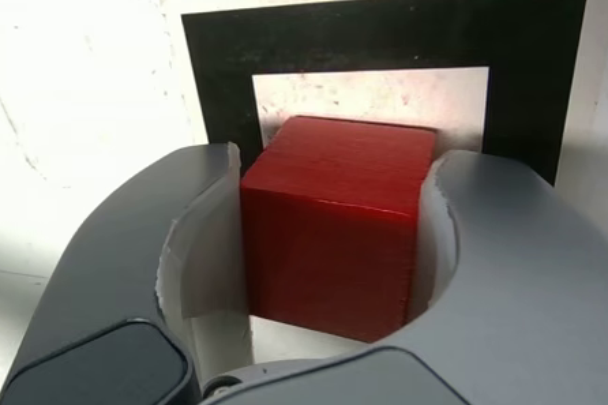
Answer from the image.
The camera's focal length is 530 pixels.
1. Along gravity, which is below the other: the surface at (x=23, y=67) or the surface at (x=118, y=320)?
the surface at (x=23, y=67)
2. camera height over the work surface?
13.6 centimetres
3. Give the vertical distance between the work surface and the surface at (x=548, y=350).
8.6 centimetres
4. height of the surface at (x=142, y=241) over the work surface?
7.7 centimetres
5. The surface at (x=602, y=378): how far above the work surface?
8.9 centimetres
